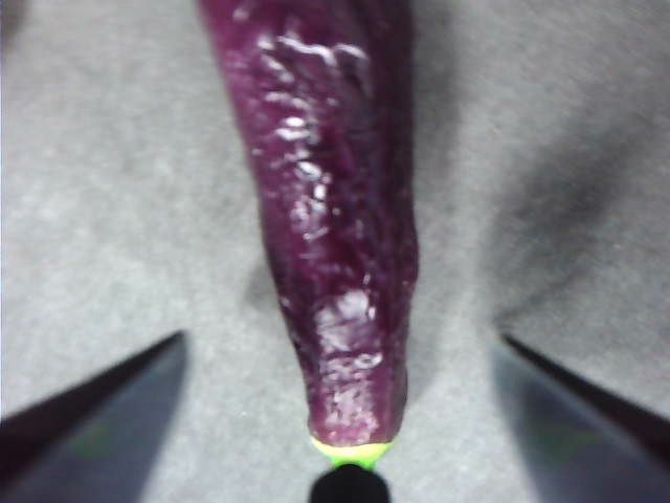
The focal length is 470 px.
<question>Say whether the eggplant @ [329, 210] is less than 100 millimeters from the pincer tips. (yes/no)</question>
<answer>yes</answer>
